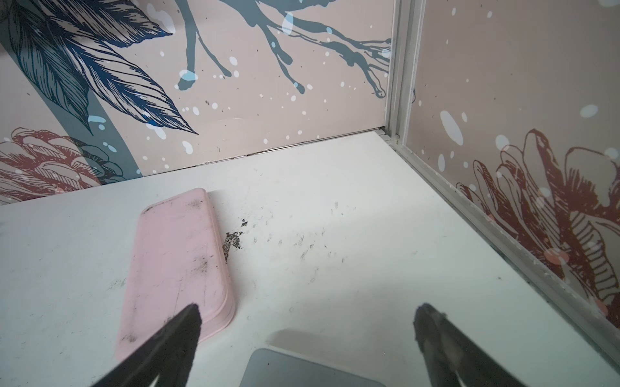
Checking alignment with the pink case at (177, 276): does the arm go left or right? Return JSON. Answer: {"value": "left"}
The pink case: still ahead of the fingertips after they advance 4.4 cm in the direction they face? Return JSON. Answer: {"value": true}
